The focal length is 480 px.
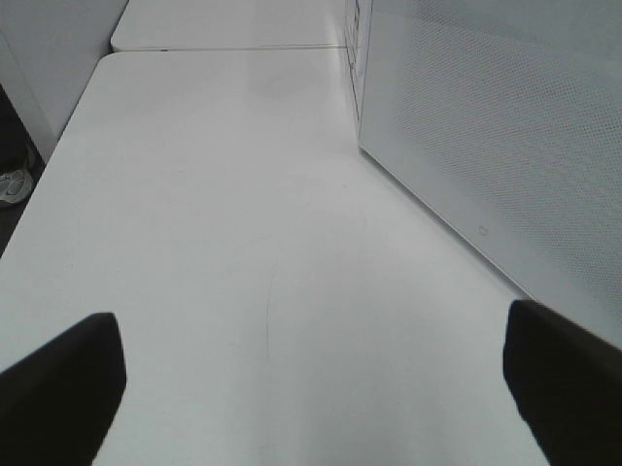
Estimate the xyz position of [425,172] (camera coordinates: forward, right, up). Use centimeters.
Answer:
(46.1, 11.1, 3.8)

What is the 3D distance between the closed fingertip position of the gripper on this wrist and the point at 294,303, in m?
0.292

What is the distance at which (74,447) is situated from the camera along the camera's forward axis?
9.8 centimetres

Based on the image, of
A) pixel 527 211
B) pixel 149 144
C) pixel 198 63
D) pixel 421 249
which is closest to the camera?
pixel 527 211

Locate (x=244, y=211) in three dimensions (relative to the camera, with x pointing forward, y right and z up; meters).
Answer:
(0.484, -0.066, 0.001)

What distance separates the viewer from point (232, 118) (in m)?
0.591

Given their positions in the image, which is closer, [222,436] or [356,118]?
[222,436]

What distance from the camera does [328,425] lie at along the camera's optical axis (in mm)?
340

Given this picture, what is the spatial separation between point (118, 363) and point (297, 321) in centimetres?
28.7

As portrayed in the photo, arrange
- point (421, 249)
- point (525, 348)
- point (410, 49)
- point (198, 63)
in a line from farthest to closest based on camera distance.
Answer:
1. point (198, 63)
2. point (421, 249)
3. point (410, 49)
4. point (525, 348)

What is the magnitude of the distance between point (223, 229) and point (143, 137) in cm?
18.3

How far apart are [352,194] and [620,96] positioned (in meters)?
0.264

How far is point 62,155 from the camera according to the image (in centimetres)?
54.6

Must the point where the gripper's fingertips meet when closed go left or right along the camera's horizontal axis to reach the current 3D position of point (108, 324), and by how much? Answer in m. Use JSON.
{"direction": "left", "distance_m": 0.047}

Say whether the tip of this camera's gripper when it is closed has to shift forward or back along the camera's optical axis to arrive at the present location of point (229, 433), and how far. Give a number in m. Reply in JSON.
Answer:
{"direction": "forward", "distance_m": 0.217}

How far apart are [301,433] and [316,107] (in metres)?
0.393

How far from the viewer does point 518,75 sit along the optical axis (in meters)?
0.329

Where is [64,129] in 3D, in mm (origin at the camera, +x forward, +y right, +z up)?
(580, -293, 99)

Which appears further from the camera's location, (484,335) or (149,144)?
(149,144)

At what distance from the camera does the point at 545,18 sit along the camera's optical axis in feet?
0.972

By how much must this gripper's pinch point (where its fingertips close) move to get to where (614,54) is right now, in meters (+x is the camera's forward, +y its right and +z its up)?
(0.148, 0.170, 0.119)

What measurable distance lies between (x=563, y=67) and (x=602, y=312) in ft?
0.579

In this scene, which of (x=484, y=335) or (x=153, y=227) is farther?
(x=153, y=227)

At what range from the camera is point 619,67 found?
0.270 meters

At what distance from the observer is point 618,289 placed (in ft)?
1.074

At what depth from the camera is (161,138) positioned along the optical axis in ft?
1.856

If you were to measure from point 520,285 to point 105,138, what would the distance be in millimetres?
472
